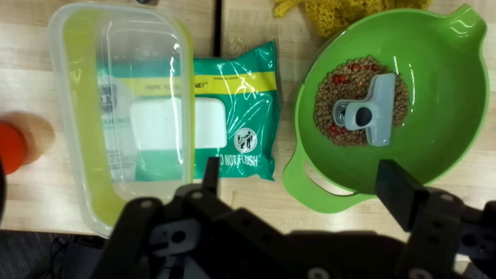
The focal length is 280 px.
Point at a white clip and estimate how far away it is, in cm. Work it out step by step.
Position in the image: (381, 112)
Edges: (333, 105), (393, 110)
Apparent size = √((393 - 333)² + (110 - 105)²) = 60 px
Actual size ≈ 7.1 cm
Distance = focal length × actual size / apparent size = 280 × 7.1 / 60 = 33.1 cm
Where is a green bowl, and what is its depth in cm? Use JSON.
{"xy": [442, 92], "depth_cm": 32.3}
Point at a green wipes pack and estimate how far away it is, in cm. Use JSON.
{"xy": [248, 116], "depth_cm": 33.4}
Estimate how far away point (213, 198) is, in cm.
11.3
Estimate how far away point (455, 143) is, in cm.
31.0
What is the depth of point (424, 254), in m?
0.077
